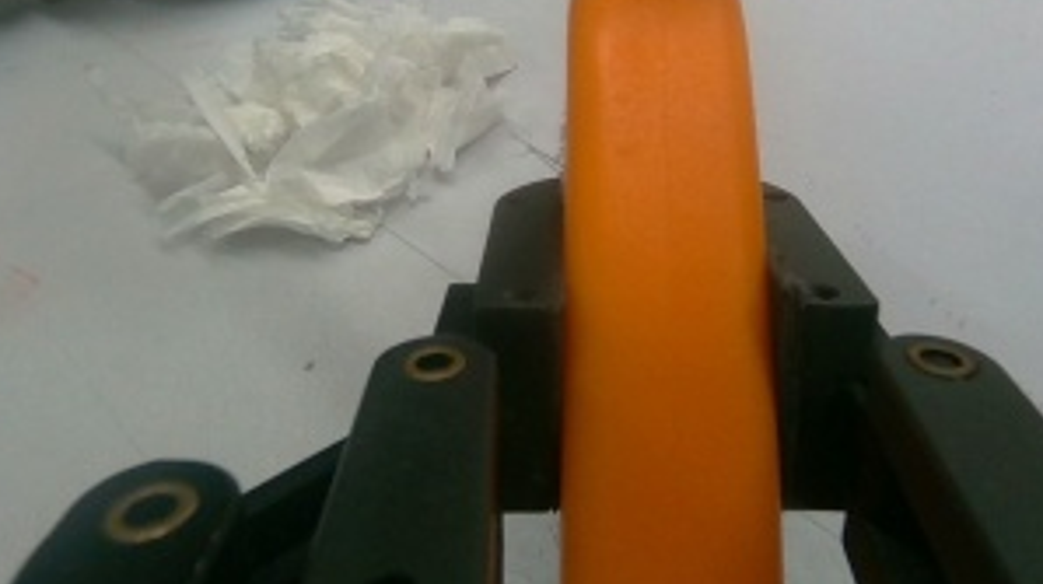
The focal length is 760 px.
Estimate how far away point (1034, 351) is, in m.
0.196
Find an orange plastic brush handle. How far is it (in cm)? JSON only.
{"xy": [670, 375], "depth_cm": 7.6}
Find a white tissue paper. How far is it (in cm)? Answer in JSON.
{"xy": [309, 138], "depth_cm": 25.3}
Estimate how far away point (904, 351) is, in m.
0.072
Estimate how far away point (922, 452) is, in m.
0.061
